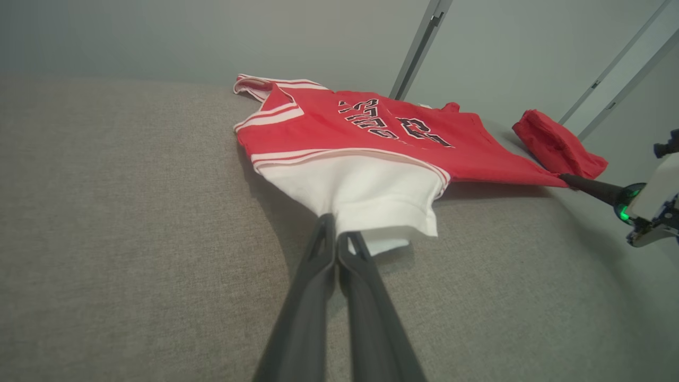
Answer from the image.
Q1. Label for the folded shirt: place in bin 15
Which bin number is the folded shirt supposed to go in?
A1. Bin 15

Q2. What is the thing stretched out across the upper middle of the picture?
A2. A sports-style jersey

Q3. Would you say the point located at (x=211, y=37) is behind the spot at (x=458, y=306), depth-wise, from the camera's view?
A3. yep

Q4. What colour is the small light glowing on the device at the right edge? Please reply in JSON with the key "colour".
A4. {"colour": "green"}

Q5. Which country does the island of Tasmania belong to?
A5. Australia

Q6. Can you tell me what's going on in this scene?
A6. A piece of clothing with dark lettering lies on a plain, fabric-like surface, while the gripper at the bottom of the view holds its white part. Another gripper on the right holds the far end of it. A bunched-up piece of cloth sits near the back right.

